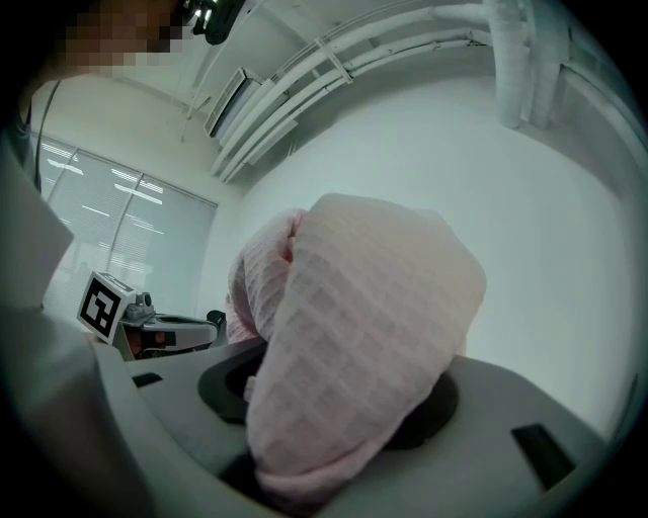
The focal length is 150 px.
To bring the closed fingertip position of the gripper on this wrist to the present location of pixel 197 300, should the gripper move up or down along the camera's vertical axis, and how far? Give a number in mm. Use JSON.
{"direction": "down", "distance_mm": 479}

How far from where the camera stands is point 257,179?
1923mm

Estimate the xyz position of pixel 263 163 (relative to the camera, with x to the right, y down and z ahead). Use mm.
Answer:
(-942, -1456, 2023)

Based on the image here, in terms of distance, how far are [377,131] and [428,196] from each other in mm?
627

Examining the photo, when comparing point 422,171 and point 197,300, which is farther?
point 197,300

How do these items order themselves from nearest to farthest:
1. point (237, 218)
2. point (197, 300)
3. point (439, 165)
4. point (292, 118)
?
point (439, 165)
point (292, 118)
point (197, 300)
point (237, 218)

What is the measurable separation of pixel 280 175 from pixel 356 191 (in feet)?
3.418

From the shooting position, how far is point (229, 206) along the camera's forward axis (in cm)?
198.5

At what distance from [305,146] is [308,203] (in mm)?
811

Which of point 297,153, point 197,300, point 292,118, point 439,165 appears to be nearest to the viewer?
point 439,165

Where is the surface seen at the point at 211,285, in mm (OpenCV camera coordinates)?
(-1482, 355, 1698)

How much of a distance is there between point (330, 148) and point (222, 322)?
1982 millimetres

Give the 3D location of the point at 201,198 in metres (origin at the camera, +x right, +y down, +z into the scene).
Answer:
(-1.692, -0.820, 1.682)

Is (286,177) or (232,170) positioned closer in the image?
(286,177)

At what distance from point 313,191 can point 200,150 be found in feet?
7.185

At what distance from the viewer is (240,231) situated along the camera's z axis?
1723mm

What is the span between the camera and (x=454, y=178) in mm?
472

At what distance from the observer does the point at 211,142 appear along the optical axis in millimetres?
1703

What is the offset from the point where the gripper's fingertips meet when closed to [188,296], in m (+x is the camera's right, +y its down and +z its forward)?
(-1.678, 0.423, 1.379)

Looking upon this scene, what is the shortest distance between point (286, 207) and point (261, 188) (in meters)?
0.805

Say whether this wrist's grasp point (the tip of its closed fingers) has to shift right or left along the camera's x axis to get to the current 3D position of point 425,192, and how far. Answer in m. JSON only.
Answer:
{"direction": "right", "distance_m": 0.424}

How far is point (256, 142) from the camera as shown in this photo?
1363mm

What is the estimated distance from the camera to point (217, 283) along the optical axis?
176.2 centimetres

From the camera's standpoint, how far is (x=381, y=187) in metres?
0.678

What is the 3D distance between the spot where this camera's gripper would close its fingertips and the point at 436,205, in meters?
0.649

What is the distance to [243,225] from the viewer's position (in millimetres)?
1712

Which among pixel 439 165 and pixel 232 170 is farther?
pixel 232 170
